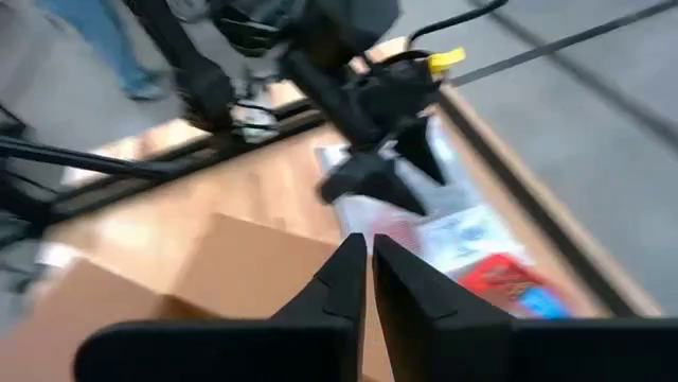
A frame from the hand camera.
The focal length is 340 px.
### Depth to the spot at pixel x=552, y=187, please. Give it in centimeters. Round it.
approx. 132 cm

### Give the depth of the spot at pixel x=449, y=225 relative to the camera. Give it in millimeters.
approx. 442 mm

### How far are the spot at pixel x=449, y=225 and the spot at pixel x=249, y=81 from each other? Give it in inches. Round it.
approx. 20 in

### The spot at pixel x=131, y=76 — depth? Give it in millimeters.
approx. 2363 mm

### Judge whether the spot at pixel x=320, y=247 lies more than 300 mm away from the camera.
yes

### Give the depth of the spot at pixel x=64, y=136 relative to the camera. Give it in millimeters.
approx. 2302 mm

